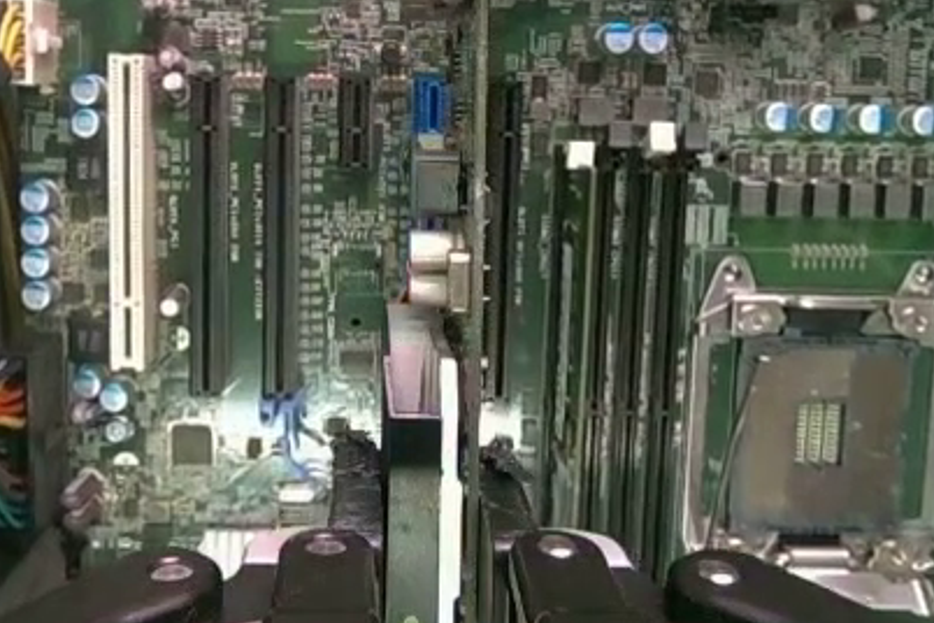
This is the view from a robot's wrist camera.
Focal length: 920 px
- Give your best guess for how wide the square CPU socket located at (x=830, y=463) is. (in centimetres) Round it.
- 5 cm
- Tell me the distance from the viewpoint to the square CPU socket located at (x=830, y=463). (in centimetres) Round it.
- 27 cm
